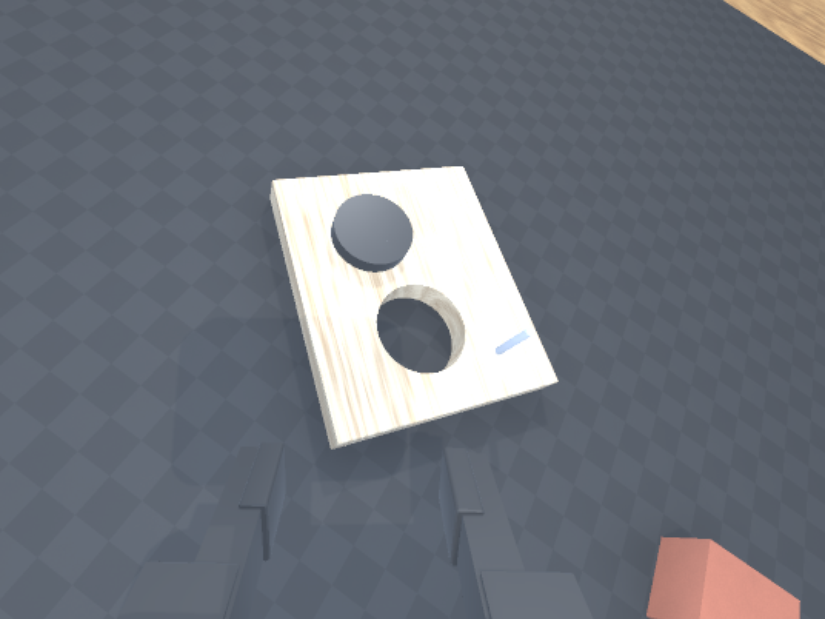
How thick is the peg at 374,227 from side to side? 1.7 inches
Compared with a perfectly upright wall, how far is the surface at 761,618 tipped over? 90 degrees
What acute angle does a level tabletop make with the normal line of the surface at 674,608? 0 degrees
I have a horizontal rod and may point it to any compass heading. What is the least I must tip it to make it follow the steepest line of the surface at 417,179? 0 degrees
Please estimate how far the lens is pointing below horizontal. 60 degrees
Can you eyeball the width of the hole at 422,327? 1.9 inches
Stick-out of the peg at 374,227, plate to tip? 0.4 inches
